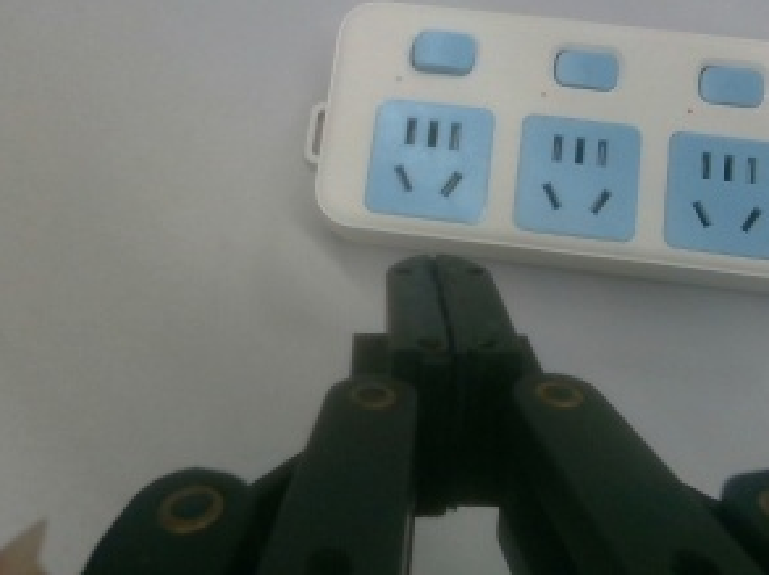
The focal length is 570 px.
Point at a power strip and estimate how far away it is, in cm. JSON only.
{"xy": [597, 148], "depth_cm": 16.3}
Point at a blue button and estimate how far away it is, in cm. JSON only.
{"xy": [442, 56], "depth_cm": 16.6}
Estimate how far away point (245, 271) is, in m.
0.191
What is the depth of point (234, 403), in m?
0.185
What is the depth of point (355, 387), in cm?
7.6
